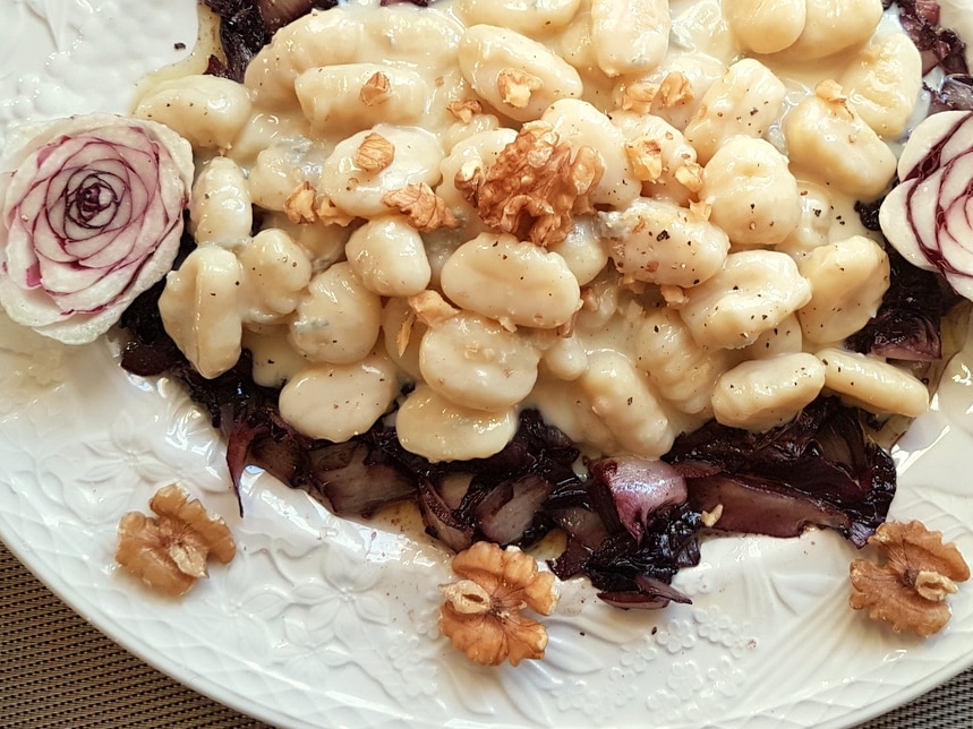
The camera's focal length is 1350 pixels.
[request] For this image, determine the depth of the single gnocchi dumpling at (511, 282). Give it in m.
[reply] 0.299 metres or so.
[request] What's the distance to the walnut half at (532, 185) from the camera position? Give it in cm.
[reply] Estimated at 29.6 centimetres.
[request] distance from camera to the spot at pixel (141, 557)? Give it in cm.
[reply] Around 32.5 centimetres.
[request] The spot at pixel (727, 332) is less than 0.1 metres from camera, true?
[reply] nope
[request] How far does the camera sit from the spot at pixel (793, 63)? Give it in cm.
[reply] 34.1 centimetres from the camera.
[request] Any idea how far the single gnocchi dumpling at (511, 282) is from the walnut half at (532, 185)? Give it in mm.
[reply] About 22 millimetres apart.
